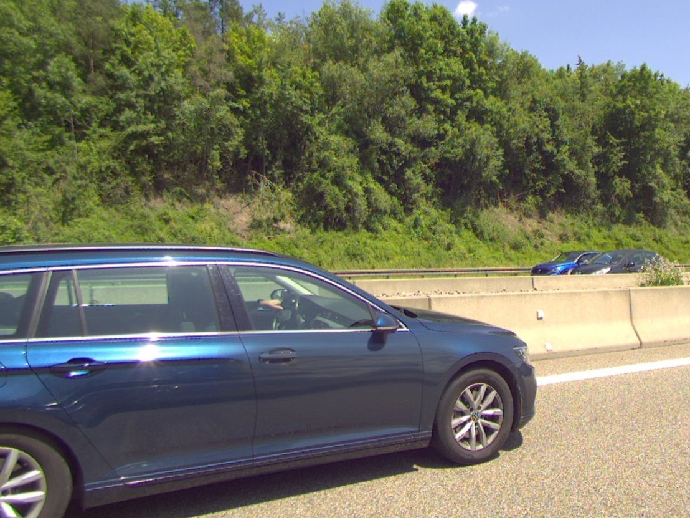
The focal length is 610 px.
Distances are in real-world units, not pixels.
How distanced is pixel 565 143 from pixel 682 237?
13.4 meters

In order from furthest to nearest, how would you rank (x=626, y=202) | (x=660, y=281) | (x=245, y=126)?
(x=626, y=202) > (x=245, y=126) > (x=660, y=281)

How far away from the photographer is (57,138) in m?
33.1

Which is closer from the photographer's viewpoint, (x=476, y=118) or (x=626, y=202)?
(x=476, y=118)

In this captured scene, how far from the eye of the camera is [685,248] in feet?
156

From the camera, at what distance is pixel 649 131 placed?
156ft

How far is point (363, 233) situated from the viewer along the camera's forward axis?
119 feet

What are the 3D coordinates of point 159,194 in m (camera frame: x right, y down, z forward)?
(-10.19, -3.46, 34.96)

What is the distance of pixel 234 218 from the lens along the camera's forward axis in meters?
34.9

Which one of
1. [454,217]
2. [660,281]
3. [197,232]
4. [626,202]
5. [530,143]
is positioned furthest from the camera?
[626,202]

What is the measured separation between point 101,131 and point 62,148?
2.37 m

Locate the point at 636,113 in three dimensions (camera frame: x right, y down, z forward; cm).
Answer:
(2384, -1142, 4781)

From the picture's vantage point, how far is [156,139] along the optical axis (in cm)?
3398

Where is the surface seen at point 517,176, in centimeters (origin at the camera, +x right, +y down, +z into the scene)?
(1489, -681, 5154)

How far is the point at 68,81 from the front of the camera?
3239cm

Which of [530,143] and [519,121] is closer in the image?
[519,121]

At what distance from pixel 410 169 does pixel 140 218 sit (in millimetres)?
16955

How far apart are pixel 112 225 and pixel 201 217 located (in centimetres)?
453

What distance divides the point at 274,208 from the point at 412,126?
10.7m

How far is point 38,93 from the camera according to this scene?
103ft

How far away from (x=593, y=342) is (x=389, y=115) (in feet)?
110

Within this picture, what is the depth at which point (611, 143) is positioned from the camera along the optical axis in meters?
48.3

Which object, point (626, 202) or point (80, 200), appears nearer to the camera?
point (80, 200)
